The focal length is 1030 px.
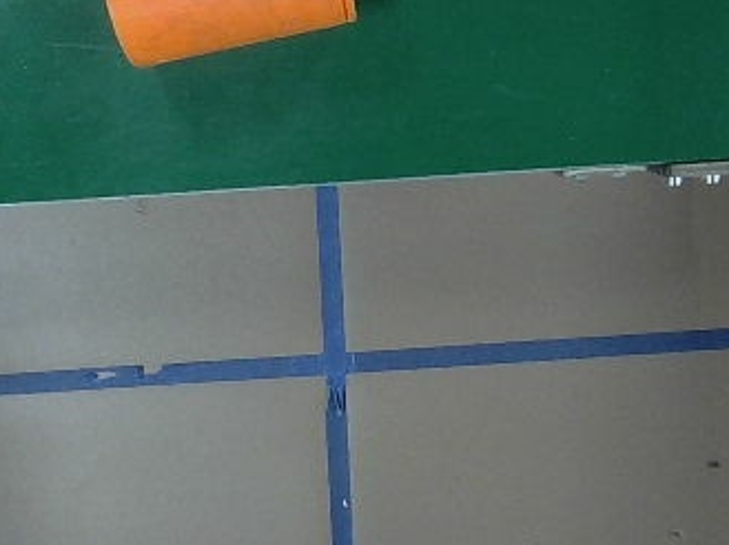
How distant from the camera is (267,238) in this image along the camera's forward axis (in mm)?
462

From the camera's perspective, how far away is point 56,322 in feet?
1.53

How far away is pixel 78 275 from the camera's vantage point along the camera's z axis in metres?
0.46

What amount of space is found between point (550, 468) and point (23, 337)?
9.91 inches

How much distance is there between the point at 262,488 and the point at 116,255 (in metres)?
0.13

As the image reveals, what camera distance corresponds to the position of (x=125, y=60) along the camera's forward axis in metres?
0.38

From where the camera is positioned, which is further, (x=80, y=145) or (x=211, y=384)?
(x=211, y=384)

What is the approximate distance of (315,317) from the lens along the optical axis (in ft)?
1.55

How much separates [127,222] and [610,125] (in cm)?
21.3

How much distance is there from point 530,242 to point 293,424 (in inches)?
5.43

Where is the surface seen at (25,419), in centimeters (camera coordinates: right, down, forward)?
(-15.6, 6.8, 47.7)

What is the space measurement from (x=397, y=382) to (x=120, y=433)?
130mm

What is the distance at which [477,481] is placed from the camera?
0.49 meters

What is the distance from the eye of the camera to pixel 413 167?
387mm

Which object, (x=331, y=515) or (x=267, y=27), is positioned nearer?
(x=267, y=27)

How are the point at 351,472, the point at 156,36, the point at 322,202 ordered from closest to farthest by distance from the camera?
the point at 156,36
the point at 322,202
the point at 351,472

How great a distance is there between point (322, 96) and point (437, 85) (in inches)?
1.70

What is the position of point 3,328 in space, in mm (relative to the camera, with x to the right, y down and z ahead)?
(-164, 25, 467)

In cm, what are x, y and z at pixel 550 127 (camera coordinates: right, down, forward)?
(7.0, -5.5, 38.6)

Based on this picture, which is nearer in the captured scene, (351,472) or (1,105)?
(1,105)

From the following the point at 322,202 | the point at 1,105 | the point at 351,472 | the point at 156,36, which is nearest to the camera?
the point at 156,36

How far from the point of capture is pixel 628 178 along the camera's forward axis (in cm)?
46.3

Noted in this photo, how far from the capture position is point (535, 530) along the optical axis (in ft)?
1.65
